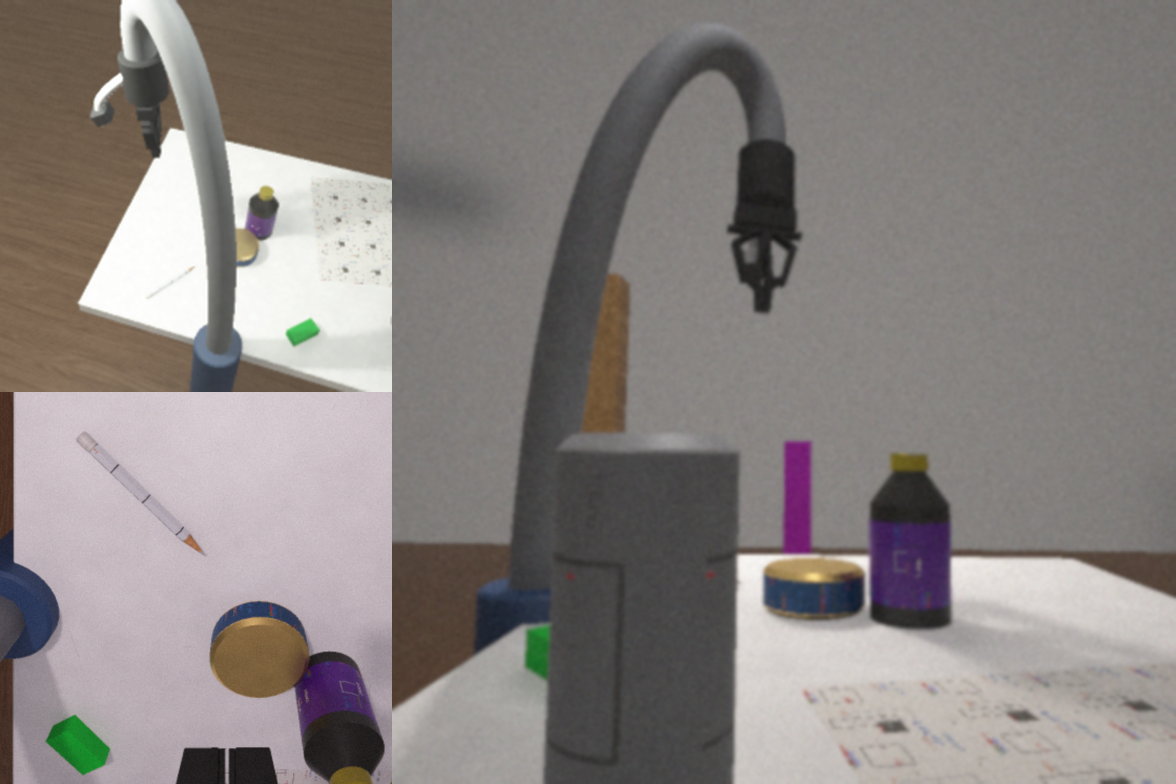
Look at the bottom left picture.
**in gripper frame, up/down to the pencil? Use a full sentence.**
In the gripper frame, the pencil's up/down displacement from the approach line is 0.4 cm up.

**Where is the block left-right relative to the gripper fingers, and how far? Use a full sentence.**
The side offset from the fingertips to the block works out to 15.1 cm left.

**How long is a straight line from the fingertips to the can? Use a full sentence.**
The gap between the jaw tips and the can is about 29.3 cm.

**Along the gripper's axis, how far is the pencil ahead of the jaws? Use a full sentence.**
In the pointing direction, the distance still to close between the jaws and the pencil is 27.9 cm.

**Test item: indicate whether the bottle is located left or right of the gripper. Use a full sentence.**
Aligning the TCP with the bottle requires a shift to the right.

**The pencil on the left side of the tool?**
Yes

